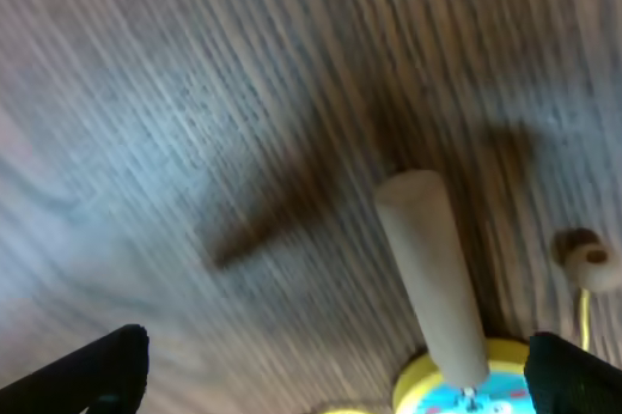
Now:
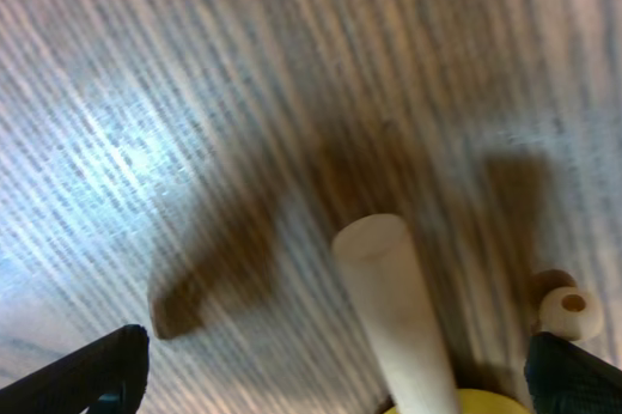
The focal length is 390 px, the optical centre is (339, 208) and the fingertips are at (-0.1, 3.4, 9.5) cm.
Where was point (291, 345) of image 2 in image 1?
[331, 294]
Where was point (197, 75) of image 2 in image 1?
[256, 44]
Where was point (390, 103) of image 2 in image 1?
[429, 68]
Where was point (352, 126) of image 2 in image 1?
[393, 89]
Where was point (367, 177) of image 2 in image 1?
[407, 137]
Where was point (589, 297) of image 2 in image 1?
[613, 252]
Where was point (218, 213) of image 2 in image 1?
[269, 170]
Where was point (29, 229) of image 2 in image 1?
[105, 185]
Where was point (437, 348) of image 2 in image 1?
[467, 294]
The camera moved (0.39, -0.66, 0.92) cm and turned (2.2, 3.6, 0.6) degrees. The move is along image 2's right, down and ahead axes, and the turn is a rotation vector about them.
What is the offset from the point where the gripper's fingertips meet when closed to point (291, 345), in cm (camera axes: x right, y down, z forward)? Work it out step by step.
Same point in image 1: (331, 294)
Lens distortion: small
With the camera's turn undone = (331, 294) rotated by (-2.2, -3.6, -0.6) degrees = (307, 310)
Shift in y = 310 - 345 = -35 px
Pixels from centre = 310 - 208 = 102 px
Depth = (focal length * move down - pixels from centre * move ahead) / shift = (390 * (-0.66) - 102 * 0.92) / (-35) = (-257.4 - 93.84) / (-35) = -351.24 / (-35) = 10.0 cm
Right of the camera = (x - centre x) * depth / focal length = (291 - 339) * 10.0 / 390 = -1.2 cm
Down from the camera = (y - centre y) * depth / focal length = (345 - 208) * 10.0 / 390 = 3.5 cm
Offset = (right, down, depth) - fingertips = (-1.2, 3.5, 10.0) - (-0.1, 3.4, 9.5) = (-1.1, 0.1, 0.5) cm
Between the fingers? yes
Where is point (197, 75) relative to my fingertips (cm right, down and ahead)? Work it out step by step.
Same point in image 1: (256, 44)
Lens distortion: small
With the camera's turn undone = (256, 44) rotated by (-2.2, -3.6, -0.6) degrees = (230, 60)
Shift in x = 230 - 197 = 33 px
Pixels from centre = 230 - 339 = -109 px
Depth = (focal length * move right - pixels from centre * move ahead) / shift = (390 * 0.39 - (-109) * 0.92) / 33 = (152.1 - (-100.28)) / 33 = 252.38 / 33 = 7.6 cm
Right of the camera = (x - centre x) * depth / focal length = (197 - 339) * 7.6 / 390 = -2.8 cm
Down from the camera = (y - centre y) * depth / focal length = (75 - 208) * 7.6 / 390 = -2.6 cm
Offset = (right, down, depth) - fingertips = (-2.8, -2.6, 7.6) - (-0.1, 3.4, 9.5) = (-2.7, -6.0, -1.9) cm
Between the fingers? no
